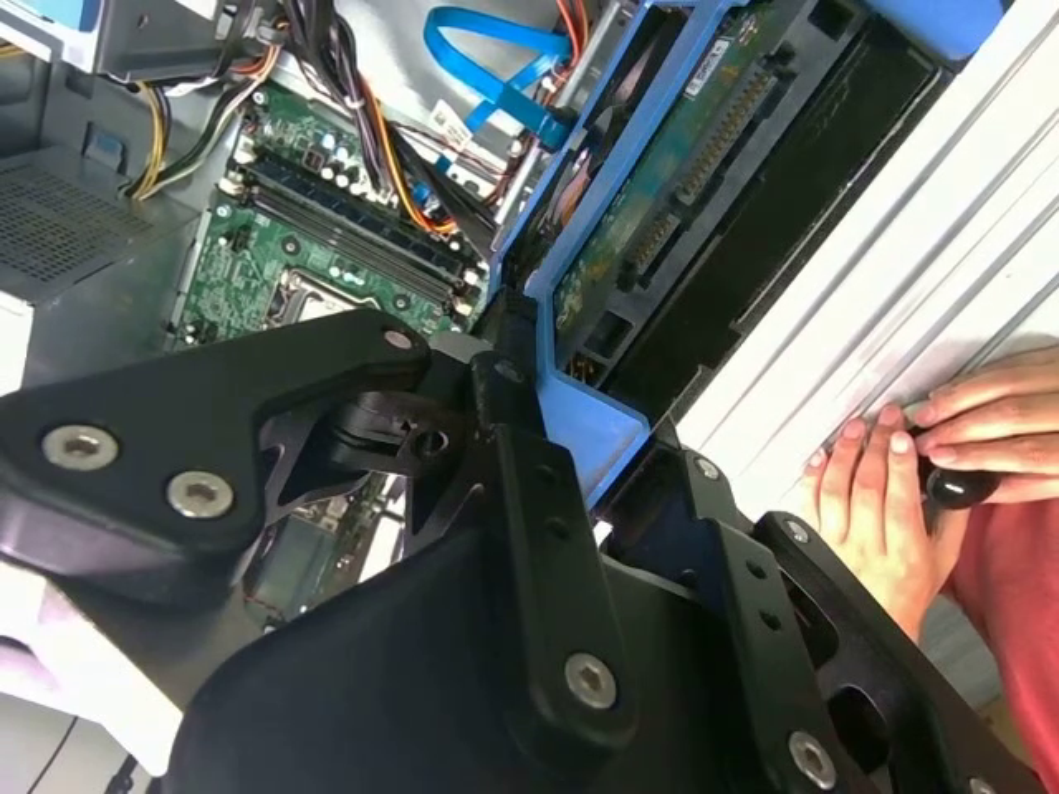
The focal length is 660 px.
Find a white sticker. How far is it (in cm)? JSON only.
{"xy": [447, 119], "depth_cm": 32.8}
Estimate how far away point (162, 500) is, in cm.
6.6
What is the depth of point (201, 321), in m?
0.433
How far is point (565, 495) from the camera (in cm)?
8.9
